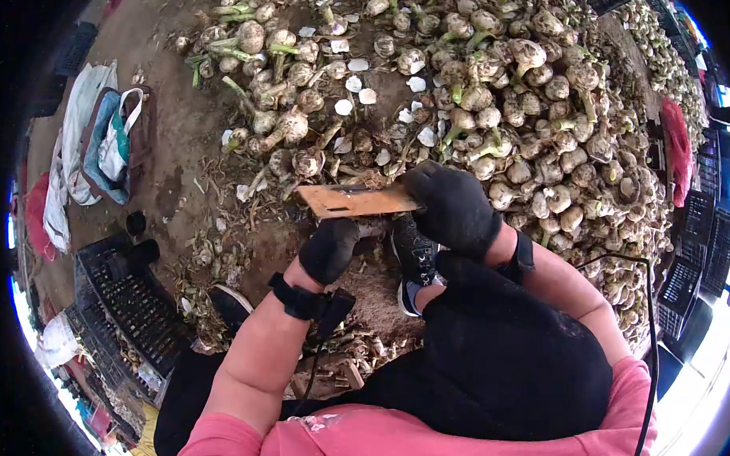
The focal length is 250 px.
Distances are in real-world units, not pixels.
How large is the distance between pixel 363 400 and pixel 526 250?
1.130ft

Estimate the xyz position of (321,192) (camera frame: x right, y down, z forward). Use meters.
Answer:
(-0.041, -0.033, 0.223)

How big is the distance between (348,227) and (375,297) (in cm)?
30.9

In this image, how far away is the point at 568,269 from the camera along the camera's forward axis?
0.217m

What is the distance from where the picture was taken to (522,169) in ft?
1.281

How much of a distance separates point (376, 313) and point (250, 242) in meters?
0.329

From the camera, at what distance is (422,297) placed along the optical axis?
41.2 centimetres

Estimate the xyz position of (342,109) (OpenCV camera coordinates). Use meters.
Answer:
(-0.046, -0.225, 0.428)

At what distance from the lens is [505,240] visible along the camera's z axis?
9.50 inches

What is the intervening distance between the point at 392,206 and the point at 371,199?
0.070ft

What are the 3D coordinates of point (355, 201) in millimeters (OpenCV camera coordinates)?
(-9, -25, 225)

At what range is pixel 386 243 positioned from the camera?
1.651 feet

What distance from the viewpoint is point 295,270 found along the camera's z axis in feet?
0.900

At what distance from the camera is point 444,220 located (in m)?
0.251

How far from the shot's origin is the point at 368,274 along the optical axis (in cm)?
51.6

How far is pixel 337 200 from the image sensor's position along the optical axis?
8.61 inches

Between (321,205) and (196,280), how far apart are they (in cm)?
50.2
